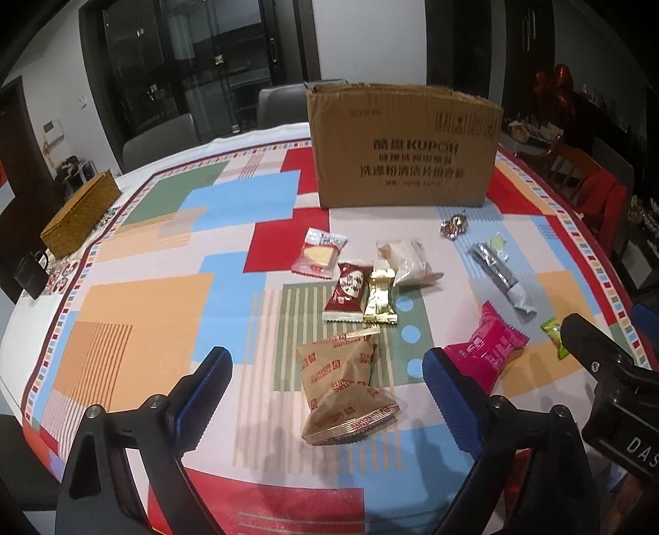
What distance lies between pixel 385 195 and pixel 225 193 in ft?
0.886

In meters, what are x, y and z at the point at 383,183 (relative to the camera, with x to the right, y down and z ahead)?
(0.069, -0.116, 0.286)

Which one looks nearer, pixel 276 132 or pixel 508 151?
pixel 508 151

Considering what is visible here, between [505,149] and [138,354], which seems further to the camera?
[505,149]

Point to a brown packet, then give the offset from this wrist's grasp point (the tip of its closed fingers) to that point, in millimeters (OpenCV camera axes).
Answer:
[342, 386], offset (10, 31, 16)

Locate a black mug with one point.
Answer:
(31,275)

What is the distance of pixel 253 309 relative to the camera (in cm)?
23.5

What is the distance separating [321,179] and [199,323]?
210mm

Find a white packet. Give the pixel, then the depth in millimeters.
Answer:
(405, 261), 222 millimeters

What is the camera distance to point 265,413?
0.171m

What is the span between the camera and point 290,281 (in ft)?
0.833

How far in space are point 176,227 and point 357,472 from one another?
0.400 metres

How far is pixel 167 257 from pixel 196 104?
5.091 ft

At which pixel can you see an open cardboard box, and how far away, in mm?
[403,144], 245 mm

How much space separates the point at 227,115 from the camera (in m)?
1.290

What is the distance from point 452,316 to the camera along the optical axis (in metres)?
0.210

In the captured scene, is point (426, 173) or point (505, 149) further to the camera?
point (505, 149)

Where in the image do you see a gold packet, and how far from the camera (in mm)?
(379, 298), 220 mm

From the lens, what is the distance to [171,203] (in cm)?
41.0

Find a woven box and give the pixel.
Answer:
(80,213)

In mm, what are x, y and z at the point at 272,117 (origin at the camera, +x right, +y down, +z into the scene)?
(-212, -631, 825)

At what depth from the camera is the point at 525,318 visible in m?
0.195

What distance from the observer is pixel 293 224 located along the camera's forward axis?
1.014 ft
